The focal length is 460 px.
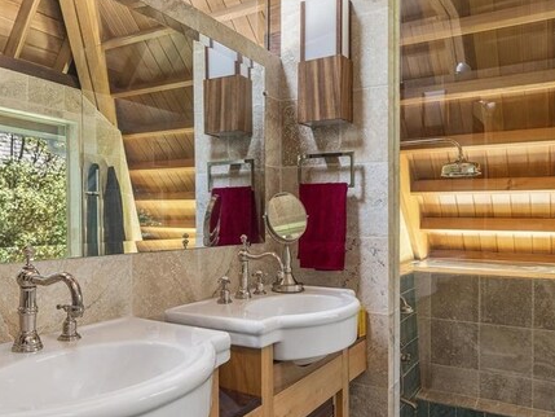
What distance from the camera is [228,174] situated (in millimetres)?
1863

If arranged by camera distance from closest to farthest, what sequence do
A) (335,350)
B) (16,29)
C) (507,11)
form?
(16,29), (335,350), (507,11)

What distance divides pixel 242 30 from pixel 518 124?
146cm

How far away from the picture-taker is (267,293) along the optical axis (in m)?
1.81

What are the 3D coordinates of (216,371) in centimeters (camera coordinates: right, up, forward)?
(-14, -38, 108)

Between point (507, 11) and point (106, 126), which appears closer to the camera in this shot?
point (106, 126)

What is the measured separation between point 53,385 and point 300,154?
1424 millimetres

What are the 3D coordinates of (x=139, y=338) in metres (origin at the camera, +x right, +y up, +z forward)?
(-0.33, -0.31, 1.10)

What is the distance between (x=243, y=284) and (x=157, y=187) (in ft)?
1.58

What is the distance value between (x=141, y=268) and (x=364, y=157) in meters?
1.05

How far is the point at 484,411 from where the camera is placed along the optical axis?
2387mm

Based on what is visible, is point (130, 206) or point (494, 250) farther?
point (494, 250)

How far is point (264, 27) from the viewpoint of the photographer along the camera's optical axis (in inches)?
87.7

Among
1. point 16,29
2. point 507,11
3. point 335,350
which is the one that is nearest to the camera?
point 16,29

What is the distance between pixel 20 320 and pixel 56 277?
0.14 m

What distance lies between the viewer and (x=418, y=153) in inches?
89.2

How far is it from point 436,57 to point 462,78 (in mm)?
197

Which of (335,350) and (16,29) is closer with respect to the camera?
(16,29)

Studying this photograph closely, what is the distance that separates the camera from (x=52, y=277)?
40.0 inches

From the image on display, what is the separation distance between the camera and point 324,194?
2019 mm

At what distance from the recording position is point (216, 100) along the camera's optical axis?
181 cm

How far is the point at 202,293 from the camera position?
5.45 ft

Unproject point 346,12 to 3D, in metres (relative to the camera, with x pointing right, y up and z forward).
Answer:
(0.29, 0.84, 1.97)
